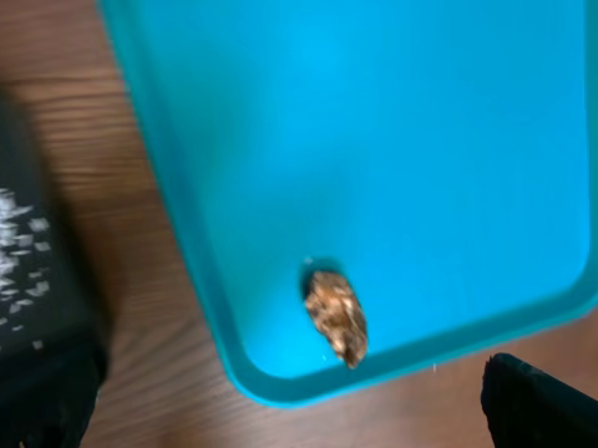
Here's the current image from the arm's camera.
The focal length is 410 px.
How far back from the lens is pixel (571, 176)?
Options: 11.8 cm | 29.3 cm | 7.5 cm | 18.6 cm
29.3 cm
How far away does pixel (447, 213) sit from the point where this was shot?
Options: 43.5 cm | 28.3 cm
28.3 cm
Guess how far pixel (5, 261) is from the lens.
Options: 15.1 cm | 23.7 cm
23.7 cm
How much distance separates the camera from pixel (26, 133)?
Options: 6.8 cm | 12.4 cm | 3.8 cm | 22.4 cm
22.4 cm
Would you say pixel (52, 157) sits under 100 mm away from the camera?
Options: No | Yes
No
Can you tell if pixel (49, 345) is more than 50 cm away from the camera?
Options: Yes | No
No
